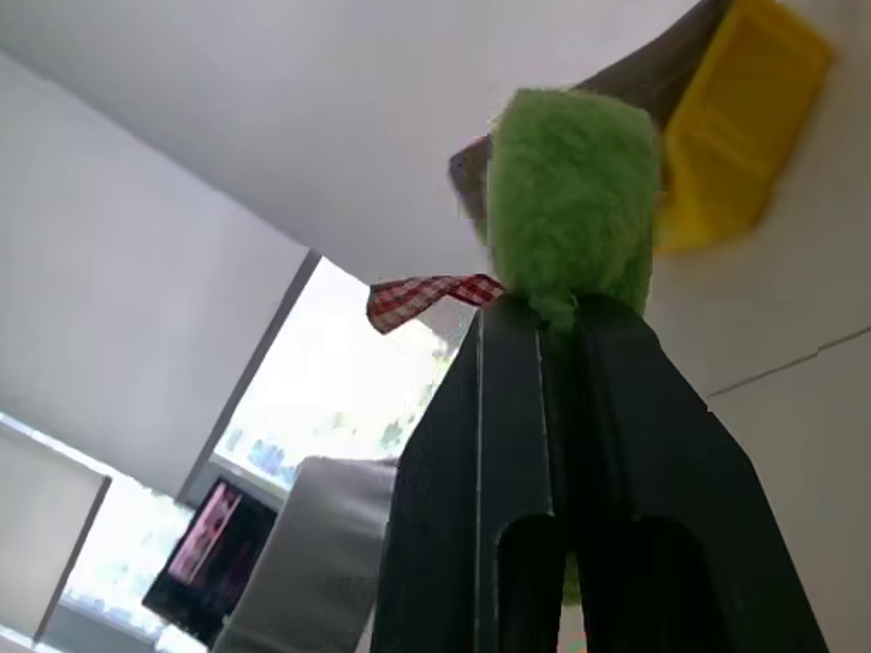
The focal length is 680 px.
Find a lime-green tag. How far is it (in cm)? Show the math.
Location: (572, 214)
Edges: (485, 203), (651, 219)
Size in the image = √((651 - 485)² + (219 - 203)²) = 167 px
True size ≈ 2.3 cm
Depth = focal length × true size / size in the image = 680 × 2.3 / 167 = 9.4 cm
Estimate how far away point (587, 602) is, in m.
0.069
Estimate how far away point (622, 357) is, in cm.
7.5
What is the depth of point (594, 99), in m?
0.099
